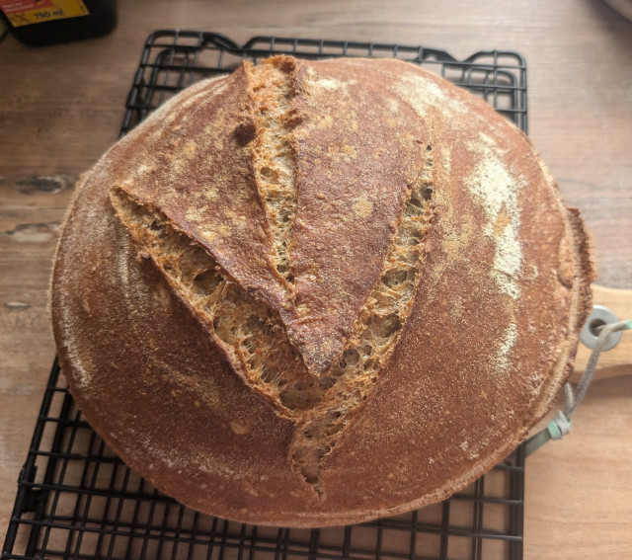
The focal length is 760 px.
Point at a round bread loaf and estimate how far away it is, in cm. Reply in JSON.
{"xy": [320, 293], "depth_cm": 33.5}
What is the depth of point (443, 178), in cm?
36.1
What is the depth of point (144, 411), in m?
0.357
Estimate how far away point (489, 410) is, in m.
0.357
